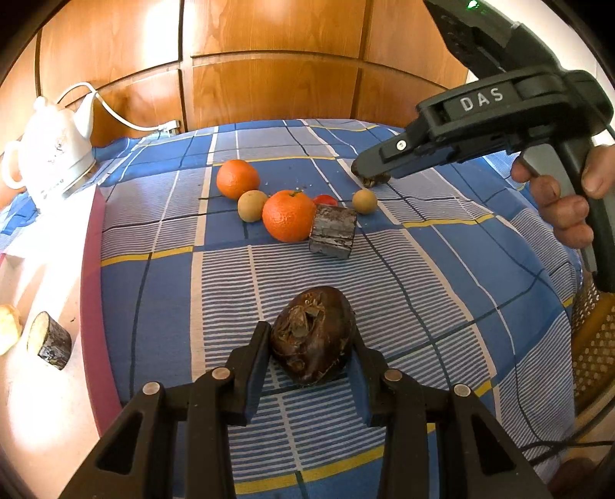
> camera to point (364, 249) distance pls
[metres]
~0.176 m
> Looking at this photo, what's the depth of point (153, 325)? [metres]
~0.115 m
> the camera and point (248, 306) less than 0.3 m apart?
yes
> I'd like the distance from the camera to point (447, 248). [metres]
~0.187 m
